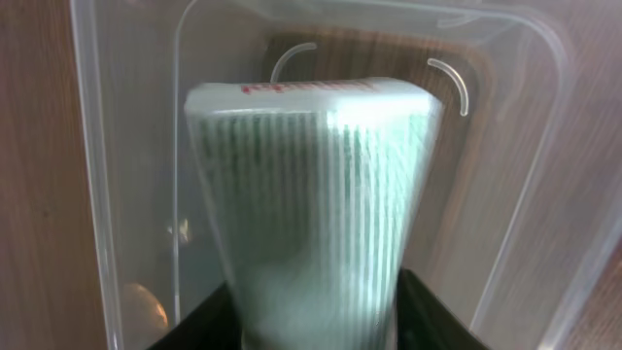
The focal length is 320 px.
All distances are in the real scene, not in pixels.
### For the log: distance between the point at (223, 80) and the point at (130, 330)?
251 millimetres

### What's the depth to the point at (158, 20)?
188 millimetres

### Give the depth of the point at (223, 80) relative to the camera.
186 millimetres

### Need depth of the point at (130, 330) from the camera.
288 millimetres

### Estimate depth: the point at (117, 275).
271 millimetres

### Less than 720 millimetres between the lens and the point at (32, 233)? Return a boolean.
true

